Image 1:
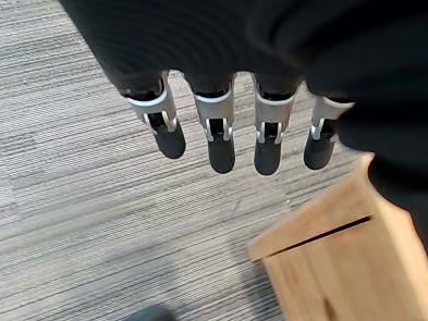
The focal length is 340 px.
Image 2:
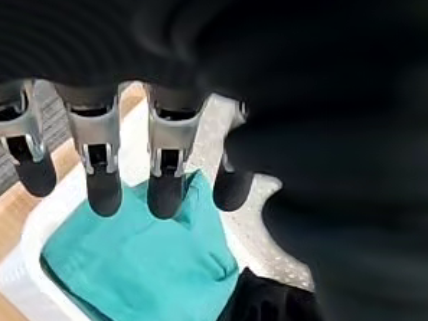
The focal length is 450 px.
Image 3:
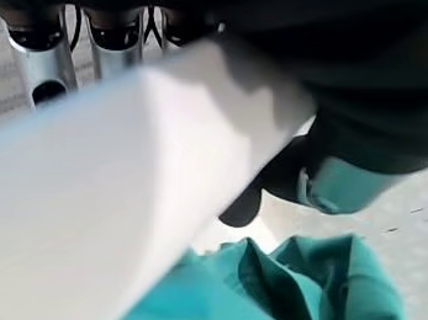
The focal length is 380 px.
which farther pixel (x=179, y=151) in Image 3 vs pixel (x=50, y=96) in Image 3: pixel (x=50, y=96) in Image 3
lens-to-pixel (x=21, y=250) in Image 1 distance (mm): 524
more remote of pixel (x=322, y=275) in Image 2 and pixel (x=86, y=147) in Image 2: pixel (x=86, y=147) in Image 2
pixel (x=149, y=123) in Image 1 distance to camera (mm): 167
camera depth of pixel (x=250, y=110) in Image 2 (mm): 70
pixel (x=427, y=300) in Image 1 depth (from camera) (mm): 218
